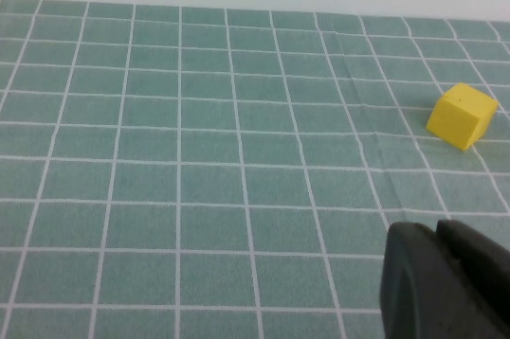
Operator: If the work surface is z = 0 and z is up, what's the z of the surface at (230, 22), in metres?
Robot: Its height is 0.000 metres.
